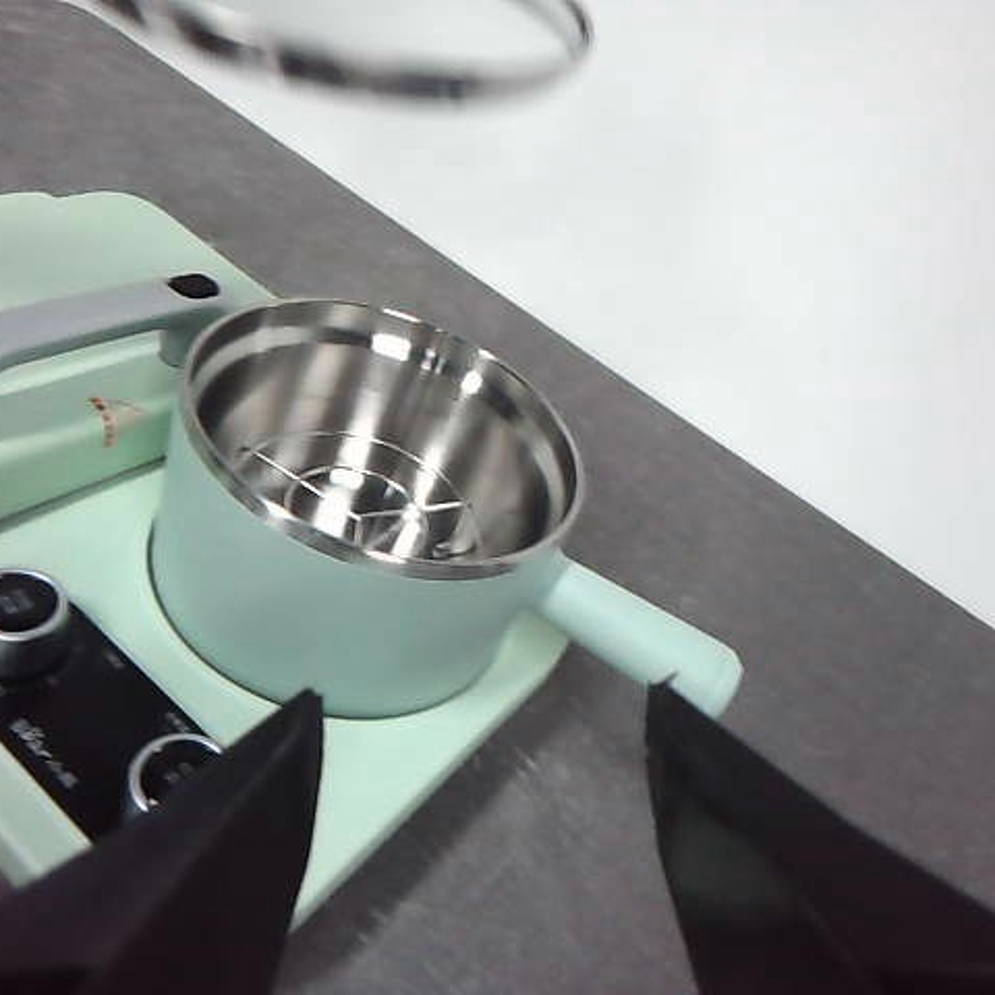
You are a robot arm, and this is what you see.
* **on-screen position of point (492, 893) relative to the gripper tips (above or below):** below
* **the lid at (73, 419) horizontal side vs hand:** left
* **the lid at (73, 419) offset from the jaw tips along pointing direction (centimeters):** 25
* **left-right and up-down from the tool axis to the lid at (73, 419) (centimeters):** left 16, down 3
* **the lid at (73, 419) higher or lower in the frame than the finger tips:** higher
